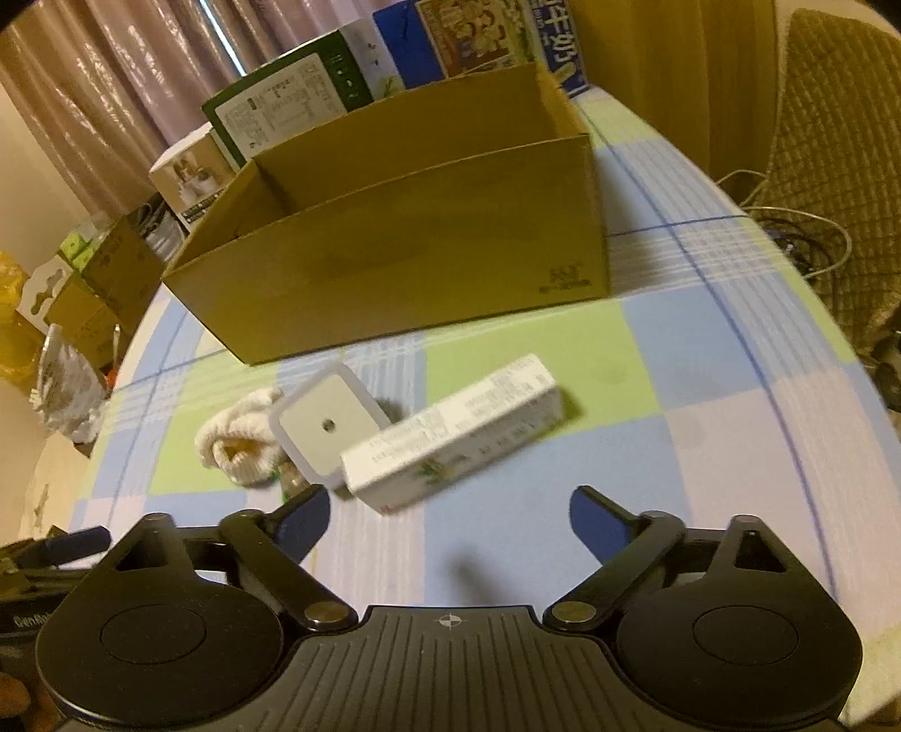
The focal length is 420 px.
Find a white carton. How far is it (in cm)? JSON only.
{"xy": [477, 425], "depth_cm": 21.8}
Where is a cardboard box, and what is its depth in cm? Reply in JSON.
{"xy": [445, 201], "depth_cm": 22.7}
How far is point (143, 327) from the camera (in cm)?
53.3
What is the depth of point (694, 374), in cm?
23.2
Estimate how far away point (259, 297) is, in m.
0.297
